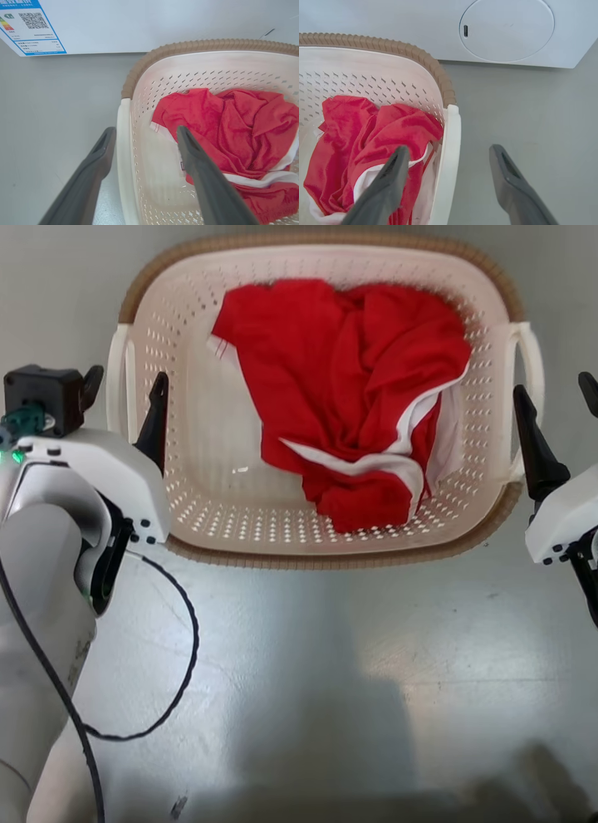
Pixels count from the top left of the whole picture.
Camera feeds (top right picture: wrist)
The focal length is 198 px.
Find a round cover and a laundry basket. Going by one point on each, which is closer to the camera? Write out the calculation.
Round cover: at (506, 26), depth ≈ 22.7 cm
Laundry basket: at (328, 39), depth ≈ 18.7 cm
Comparison: 18.7 < 22.7
Answer: laundry basket
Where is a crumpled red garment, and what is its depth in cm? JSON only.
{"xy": [357, 141], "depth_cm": 23.6}
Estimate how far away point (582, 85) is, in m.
0.282
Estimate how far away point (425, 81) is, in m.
0.182
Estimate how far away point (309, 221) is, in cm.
26.2
